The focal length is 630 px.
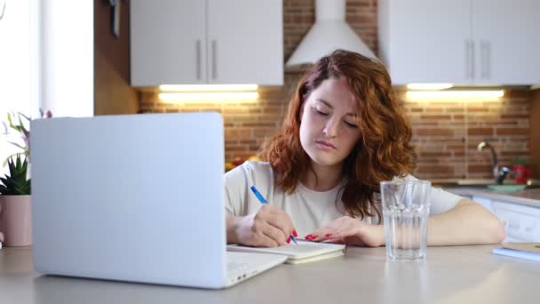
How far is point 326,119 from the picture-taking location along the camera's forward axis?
5.69ft

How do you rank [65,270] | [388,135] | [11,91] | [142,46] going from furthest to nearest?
[142,46] → [11,91] → [388,135] → [65,270]

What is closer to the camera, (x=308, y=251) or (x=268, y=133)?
(x=308, y=251)

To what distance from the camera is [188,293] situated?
904 millimetres

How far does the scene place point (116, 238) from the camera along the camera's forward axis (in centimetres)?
97

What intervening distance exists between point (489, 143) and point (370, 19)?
1.19m

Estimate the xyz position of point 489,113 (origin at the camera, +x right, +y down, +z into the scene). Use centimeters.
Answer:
(151, -27, 435)

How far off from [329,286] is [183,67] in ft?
10.1

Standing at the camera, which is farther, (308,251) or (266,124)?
(266,124)

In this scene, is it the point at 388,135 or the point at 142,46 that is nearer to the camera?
the point at 388,135

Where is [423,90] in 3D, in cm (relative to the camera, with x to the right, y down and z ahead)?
(104, -42, 429)

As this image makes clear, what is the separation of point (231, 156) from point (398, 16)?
1413mm

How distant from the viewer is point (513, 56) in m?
4.00

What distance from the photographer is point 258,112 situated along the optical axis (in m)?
4.27

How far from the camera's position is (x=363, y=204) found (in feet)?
5.96

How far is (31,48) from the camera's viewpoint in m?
2.95

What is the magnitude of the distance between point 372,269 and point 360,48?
293 cm

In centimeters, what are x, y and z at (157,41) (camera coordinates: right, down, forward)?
(-69, -68, 387)

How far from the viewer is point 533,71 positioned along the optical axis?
4.01 meters

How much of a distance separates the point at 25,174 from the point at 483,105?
3.50 metres

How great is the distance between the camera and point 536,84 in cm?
402

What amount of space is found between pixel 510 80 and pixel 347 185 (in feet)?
8.35

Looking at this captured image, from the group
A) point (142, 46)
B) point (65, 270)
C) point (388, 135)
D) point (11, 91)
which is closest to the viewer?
point (65, 270)
